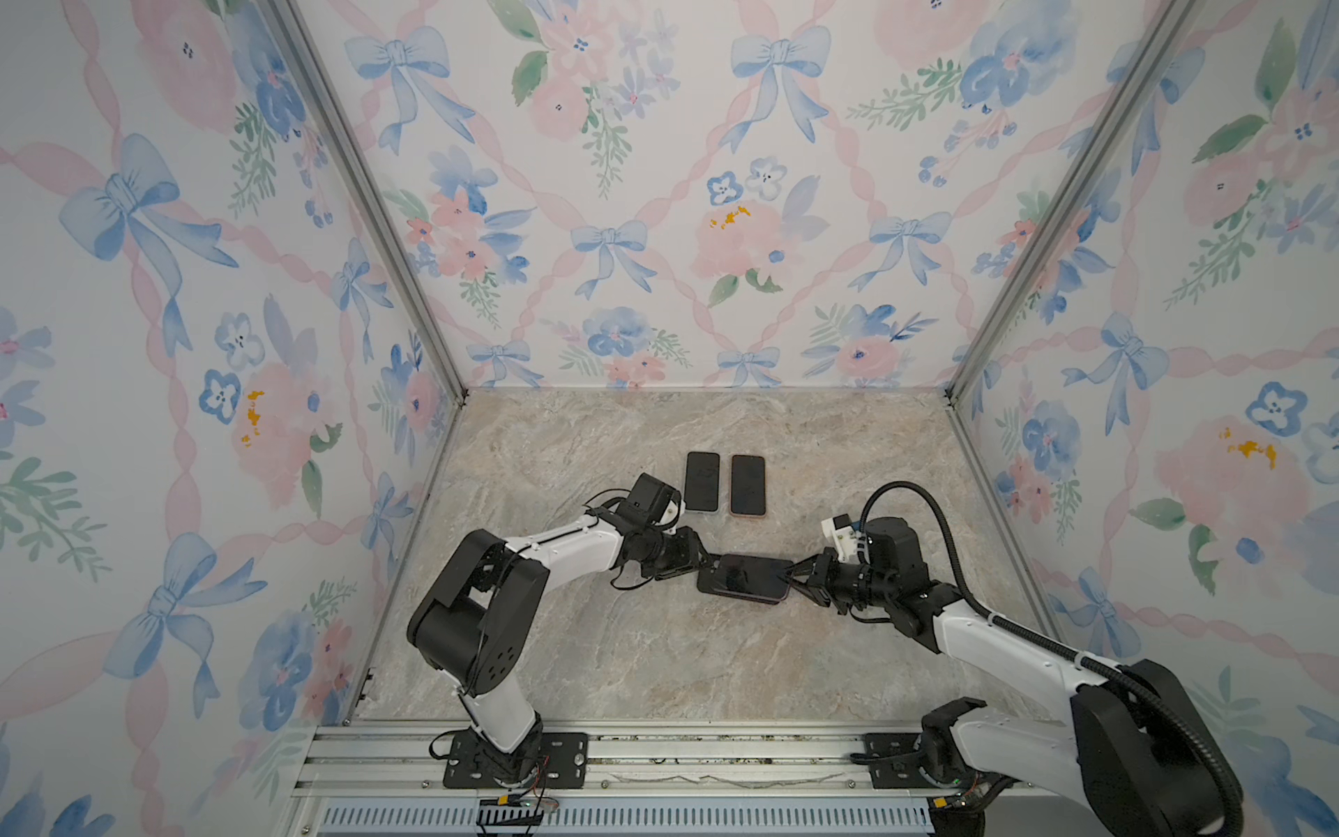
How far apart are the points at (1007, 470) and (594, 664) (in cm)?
91.5
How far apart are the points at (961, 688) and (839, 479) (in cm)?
42.2
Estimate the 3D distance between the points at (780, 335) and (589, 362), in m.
0.437
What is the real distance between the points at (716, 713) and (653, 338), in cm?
75.1
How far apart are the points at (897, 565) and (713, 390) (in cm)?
67.4
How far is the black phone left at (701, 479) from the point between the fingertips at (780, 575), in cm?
28.9
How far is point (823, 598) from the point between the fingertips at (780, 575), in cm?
9.4
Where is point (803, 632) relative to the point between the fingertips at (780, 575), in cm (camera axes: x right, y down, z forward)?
4.7, 10.7, 3.4
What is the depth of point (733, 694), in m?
0.819
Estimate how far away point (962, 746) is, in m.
0.636
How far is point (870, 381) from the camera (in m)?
1.263
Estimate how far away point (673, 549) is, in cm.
82.9
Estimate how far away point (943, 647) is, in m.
0.614
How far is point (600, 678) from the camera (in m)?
0.836
